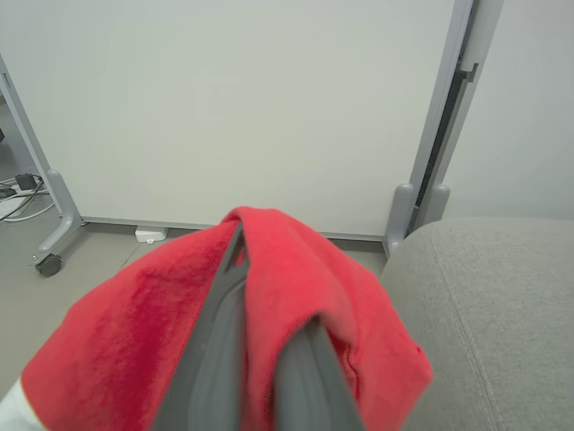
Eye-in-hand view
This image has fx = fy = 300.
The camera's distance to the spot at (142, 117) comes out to 66.1 centimetres.
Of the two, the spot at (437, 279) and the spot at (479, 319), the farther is the spot at (437, 279).
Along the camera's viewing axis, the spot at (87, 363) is 8.9 centimetres out.
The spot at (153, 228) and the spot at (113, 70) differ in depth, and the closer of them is the spot at (113, 70).
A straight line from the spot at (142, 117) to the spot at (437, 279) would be 67.7 centimetres long.
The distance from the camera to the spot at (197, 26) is 54.5 centimetres.
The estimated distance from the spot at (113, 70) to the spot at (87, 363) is 70.6 centimetres.
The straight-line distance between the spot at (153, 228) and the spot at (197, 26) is 58.8 centimetres.
